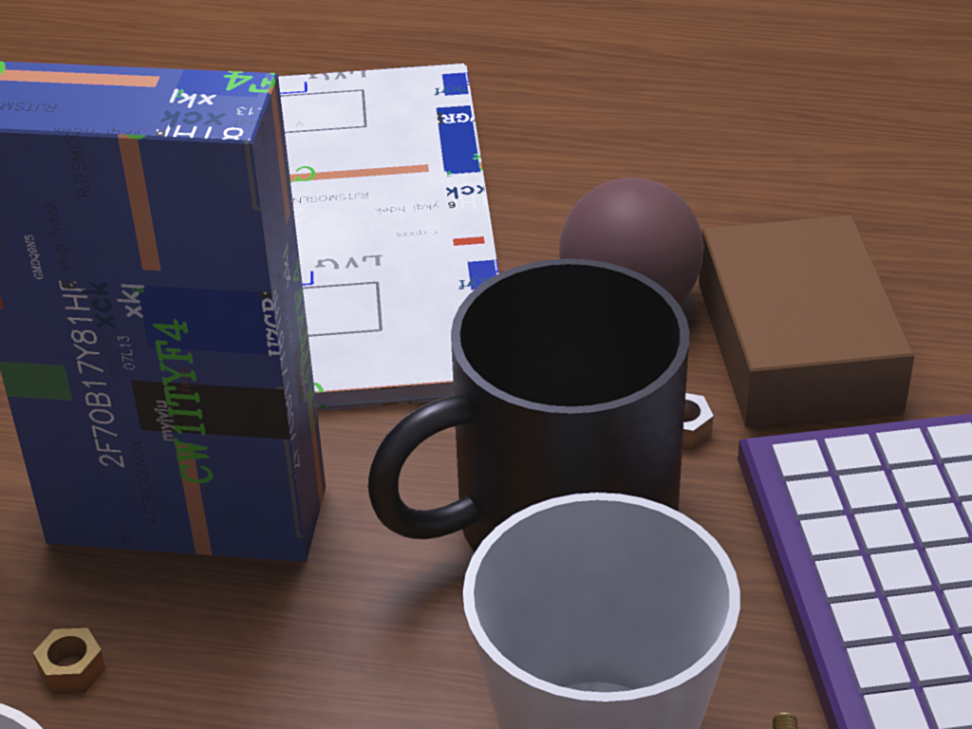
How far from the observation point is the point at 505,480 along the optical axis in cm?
60.7

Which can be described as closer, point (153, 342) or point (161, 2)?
point (153, 342)

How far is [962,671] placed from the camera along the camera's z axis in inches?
22.87

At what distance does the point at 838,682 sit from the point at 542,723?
0.372 ft

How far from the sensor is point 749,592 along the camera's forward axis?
2.067 feet

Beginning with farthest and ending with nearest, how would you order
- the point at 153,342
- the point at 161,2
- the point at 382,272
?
the point at 161,2
the point at 382,272
the point at 153,342

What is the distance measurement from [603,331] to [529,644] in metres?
0.126

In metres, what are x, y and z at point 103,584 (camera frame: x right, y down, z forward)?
(-0.132, 0.076, 0.640)

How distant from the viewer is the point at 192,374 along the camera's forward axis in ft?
1.941

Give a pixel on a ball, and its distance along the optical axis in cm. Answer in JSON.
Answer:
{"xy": [637, 233], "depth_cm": 70.0}

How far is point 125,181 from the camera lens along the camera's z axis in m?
0.543

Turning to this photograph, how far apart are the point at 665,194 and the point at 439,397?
0.386 ft

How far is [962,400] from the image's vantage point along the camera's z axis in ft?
2.297

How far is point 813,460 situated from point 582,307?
0.323 ft

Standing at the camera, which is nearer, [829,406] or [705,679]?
[705,679]

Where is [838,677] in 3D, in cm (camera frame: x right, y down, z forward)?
(11.2, 9.9, 58.4)

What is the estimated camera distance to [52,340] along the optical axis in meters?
0.589

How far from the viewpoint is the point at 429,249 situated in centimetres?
76.3
